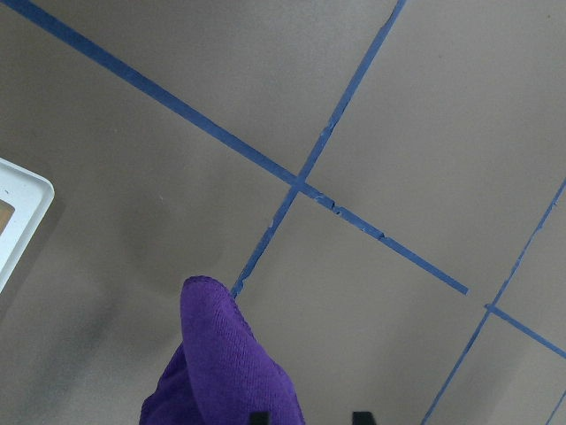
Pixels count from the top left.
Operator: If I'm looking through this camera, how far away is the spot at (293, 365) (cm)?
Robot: 44.9 cm
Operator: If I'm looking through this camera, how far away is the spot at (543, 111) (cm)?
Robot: 53.1 cm
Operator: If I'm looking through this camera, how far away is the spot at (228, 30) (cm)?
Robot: 31.7 cm
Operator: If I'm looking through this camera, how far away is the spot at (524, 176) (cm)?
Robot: 55.1 cm
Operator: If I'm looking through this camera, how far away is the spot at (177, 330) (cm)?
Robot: 37.0 cm
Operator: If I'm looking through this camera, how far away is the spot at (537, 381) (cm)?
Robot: 73.9 cm
